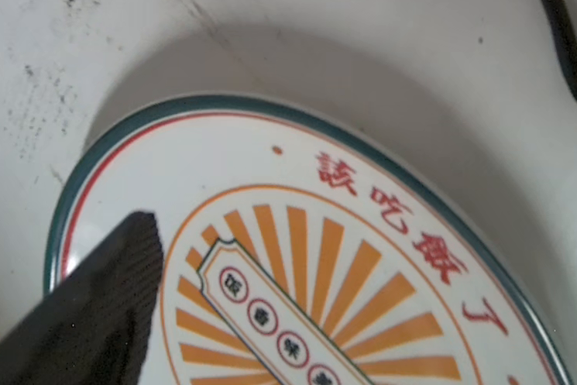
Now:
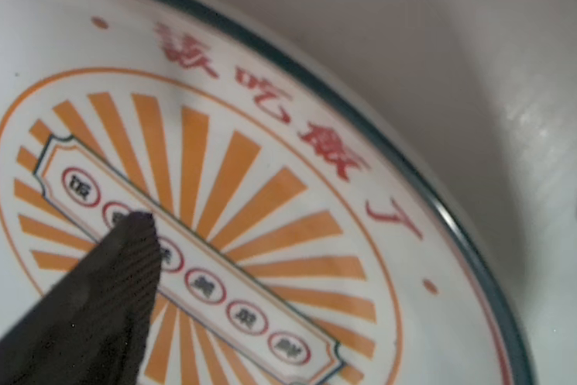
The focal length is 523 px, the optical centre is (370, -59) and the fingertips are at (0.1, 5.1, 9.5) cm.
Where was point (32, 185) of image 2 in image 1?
[194, 281]
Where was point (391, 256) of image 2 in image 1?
[481, 354]
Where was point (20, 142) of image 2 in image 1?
[192, 244]
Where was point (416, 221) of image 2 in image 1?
[504, 320]
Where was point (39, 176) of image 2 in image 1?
[201, 273]
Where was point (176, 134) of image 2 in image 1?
[316, 241]
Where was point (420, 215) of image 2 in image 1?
[508, 314]
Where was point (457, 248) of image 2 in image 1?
[539, 344]
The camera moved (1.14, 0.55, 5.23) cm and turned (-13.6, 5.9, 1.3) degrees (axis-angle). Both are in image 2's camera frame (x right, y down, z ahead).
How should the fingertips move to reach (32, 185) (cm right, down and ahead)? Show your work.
Same point in image 1: (194, 281)
Lens distortion: small
With the camera's turn undone = (194, 281) rotated by (13.6, -5.9, -1.3) degrees = (162, 138)
Disparity in x = 162 − 32 = 130 px
Pixels from centre = 162 − 370 = -208 px
Depth = (focal length × move right − pixels from centre × move ahead) ÷ disparity = (523 × 1.14 − (-208) × 5.23) ÷ 130 = (596.22 − (-1087.84)) ÷ 130 = 1684.06 ÷ 130 = 13.0 cm
Right of the camera ≈ -8.4 cm
Down from the camera ≈ 5.7 cm
From the fingertips = (right, down, depth) − fingertips = (-8.4, 5.7, 13.0) − (0.1, 5.1, 9.5) = (-8.5, 0.6, 3.5) cm
Between the fingers? no
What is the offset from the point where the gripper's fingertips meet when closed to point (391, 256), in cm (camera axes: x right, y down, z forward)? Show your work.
Same point in image 1: (481, 354)
Lens distortion: small, but non-square pixels can throw off triangulation
Depth ≈ 10.8 cm
Right of the camera ≈ 0.4 cm
Down from the camera ≈ 6.1 cm
From the fingertips = (right, down, depth) − fingertips = (0.4, 6.1, 10.8) − (0.1, 5.1, 9.5) = (0.3, 1.0, 1.3) cm
Between the fingers? maybe
